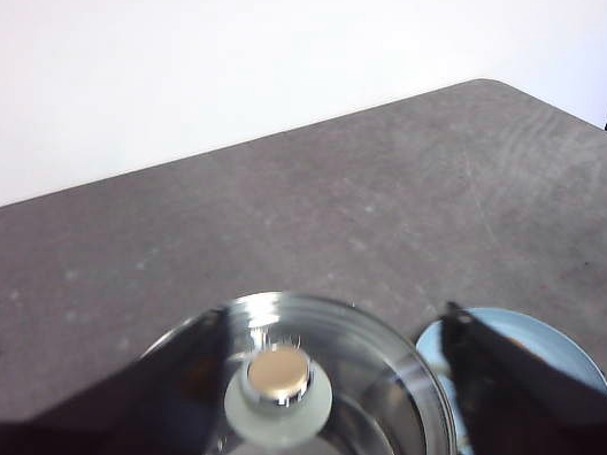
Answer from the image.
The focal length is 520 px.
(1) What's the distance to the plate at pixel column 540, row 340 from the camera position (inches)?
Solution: 22.5
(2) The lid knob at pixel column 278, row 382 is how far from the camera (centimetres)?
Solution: 32.2
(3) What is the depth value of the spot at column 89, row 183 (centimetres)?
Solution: 82.2
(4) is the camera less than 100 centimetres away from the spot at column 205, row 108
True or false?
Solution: true
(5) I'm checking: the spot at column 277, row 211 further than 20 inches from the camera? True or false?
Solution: true
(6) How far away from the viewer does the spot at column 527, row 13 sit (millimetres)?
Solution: 1141
